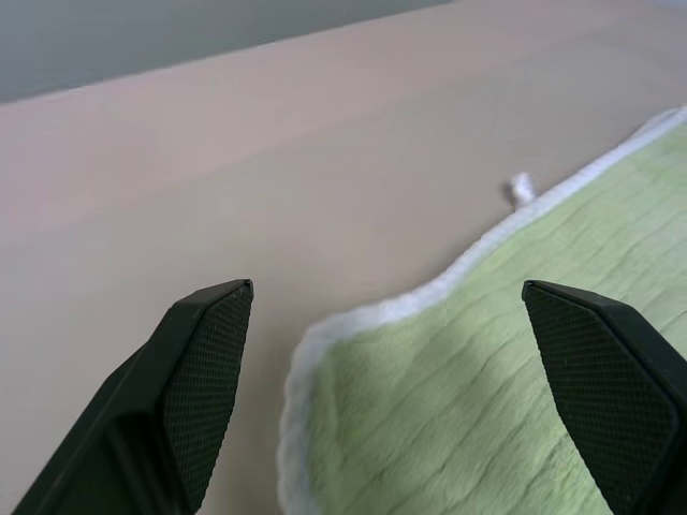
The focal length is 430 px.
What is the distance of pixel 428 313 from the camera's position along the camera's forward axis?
16.7 centimetres

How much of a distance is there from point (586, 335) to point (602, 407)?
13 mm

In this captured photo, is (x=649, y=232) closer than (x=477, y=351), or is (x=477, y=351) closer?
(x=477, y=351)

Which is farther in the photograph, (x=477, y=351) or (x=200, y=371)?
(x=477, y=351)

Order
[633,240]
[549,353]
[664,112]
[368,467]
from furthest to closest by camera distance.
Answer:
[664,112] → [633,240] → [368,467] → [549,353]

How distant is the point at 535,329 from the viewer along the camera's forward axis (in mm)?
99

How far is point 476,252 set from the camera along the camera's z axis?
195 millimetres

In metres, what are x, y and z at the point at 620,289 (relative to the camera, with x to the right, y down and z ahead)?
(0.129, 0.014, 0.195)

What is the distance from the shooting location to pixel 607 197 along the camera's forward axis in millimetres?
240

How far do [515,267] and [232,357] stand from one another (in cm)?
15.1

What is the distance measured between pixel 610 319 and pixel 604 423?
1.8cm

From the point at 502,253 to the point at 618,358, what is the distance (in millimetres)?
137

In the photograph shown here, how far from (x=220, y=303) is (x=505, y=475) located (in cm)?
10.7

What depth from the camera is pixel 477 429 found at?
0.452ft

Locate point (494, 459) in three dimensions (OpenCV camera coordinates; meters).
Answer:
(0.047, 0.063, 0.133)

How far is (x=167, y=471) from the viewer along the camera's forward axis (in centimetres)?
6.1

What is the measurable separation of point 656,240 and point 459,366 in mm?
145

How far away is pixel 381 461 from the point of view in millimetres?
129

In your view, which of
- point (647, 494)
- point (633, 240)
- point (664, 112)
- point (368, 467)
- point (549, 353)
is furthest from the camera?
point (664, 112)

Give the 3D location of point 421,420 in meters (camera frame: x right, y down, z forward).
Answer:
(0.025, 0.053, 0.138)

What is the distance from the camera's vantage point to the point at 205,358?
0.234 feet

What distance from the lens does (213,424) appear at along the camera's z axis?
75 mm

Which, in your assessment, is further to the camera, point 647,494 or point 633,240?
point 633,240
